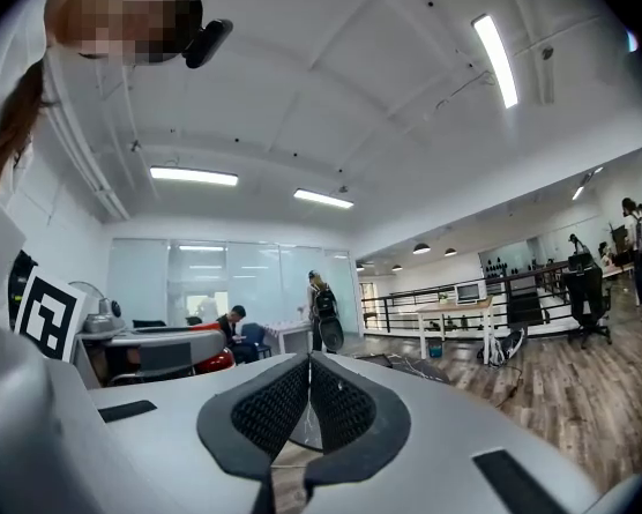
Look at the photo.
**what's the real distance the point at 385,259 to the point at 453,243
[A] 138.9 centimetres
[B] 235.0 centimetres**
[B]

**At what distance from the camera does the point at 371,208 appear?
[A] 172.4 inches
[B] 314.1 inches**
[A]

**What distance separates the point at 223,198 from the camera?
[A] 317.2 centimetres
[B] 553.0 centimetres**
[A]

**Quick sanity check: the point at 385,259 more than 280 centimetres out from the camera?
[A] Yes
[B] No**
[A]

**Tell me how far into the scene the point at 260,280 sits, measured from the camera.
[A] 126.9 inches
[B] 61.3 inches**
[A]

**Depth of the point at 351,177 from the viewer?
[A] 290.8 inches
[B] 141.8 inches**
[B]

